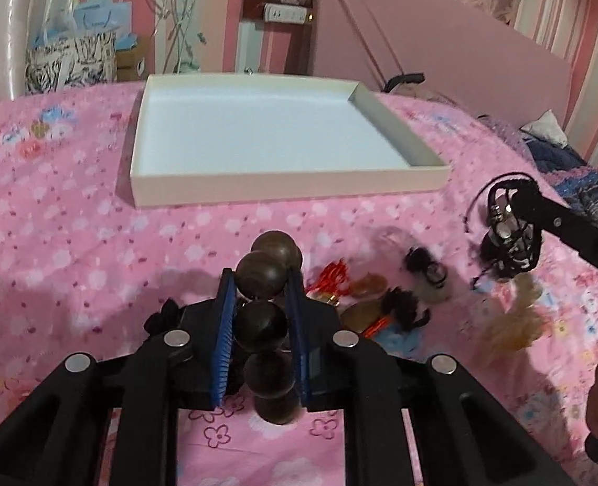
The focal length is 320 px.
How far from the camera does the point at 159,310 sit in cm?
19.0

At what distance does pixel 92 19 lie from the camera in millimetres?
642

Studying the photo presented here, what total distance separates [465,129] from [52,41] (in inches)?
38.55

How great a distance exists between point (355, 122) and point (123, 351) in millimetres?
409

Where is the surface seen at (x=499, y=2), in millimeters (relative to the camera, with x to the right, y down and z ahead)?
(1032, -1082, 1007)

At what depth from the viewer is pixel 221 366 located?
7.3 centimetres

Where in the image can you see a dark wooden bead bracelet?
(266, 310)

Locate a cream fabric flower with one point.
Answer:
(512,326)

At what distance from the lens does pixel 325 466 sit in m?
0.145

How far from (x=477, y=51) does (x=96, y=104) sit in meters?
1.486

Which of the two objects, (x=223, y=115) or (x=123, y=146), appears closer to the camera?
(x=123, y=146)

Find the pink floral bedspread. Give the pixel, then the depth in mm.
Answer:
(24, 257), 179 mm

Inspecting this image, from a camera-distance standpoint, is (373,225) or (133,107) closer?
(373,225)

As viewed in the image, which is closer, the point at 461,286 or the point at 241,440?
the point at 241,440

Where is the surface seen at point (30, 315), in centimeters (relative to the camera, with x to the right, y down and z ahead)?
(-17.2, 5.6, 15.5)

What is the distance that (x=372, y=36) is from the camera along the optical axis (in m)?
0.941

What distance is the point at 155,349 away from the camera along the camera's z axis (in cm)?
7.0

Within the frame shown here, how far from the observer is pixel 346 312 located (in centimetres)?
21.2

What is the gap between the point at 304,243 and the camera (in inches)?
10.24

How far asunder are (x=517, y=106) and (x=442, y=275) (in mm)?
1741
